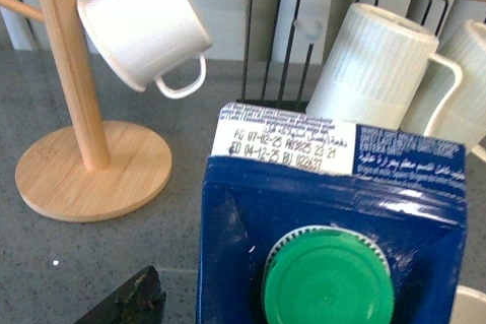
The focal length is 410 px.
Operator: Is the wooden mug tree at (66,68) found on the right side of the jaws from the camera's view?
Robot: No
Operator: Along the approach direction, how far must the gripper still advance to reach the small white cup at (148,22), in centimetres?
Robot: 20.7
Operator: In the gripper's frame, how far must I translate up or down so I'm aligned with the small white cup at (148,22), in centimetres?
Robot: 3.0 up
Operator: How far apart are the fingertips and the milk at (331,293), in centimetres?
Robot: 1.4
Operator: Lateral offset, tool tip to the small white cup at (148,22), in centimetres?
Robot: 10.2 to the left
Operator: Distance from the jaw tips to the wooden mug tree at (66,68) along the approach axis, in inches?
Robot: 8.4
